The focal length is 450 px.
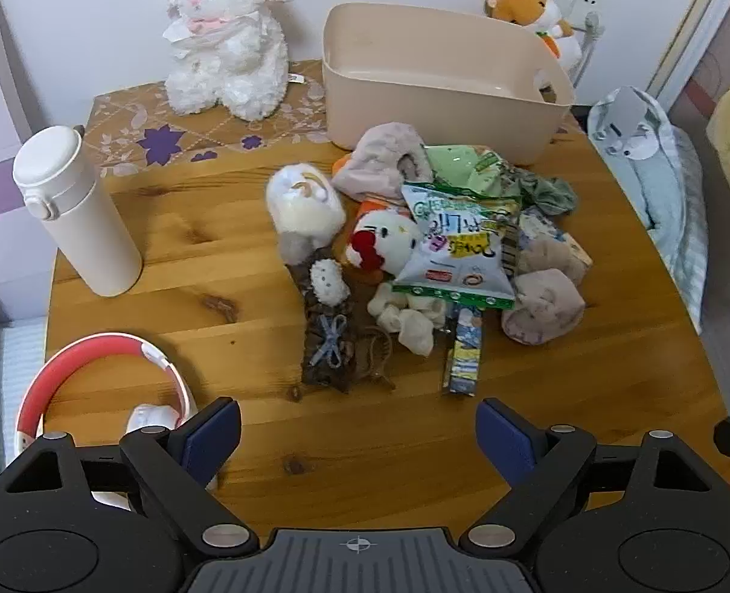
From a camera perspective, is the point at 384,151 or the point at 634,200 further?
the point at 634,200

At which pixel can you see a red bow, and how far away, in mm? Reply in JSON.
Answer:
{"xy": [369, 249], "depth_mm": 409}

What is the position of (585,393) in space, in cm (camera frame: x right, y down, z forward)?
(23.3, 10.1, 42.6)

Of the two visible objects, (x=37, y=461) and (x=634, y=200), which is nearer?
(x=37, y=461)

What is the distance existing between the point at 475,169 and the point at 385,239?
156 millimetres

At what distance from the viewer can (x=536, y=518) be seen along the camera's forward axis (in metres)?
0.065

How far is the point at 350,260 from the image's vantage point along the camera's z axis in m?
0.429

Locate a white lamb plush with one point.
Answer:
(228, 29)

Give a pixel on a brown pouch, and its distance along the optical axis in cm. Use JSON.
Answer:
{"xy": [328, 343], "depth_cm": 39.1}

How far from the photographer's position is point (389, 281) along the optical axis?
1.395 ft

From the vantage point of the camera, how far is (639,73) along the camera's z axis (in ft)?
2.222

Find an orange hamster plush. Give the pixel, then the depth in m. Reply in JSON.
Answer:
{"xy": [533, 14], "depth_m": 0.551}

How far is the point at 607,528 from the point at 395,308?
36.2 cm

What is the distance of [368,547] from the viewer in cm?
5.9

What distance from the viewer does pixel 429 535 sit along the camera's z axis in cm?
6.2

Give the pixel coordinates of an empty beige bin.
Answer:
(445, 84)

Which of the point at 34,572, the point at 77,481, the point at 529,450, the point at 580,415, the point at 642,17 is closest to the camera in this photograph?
the point at 34,572

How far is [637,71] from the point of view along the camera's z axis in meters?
0.672

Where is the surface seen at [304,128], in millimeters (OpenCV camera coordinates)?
(-80, -221, 558)

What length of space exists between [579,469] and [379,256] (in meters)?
0.340

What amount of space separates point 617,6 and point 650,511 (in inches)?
32.55

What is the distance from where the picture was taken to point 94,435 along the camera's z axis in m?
0.330

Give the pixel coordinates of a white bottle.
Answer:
[77, 210]
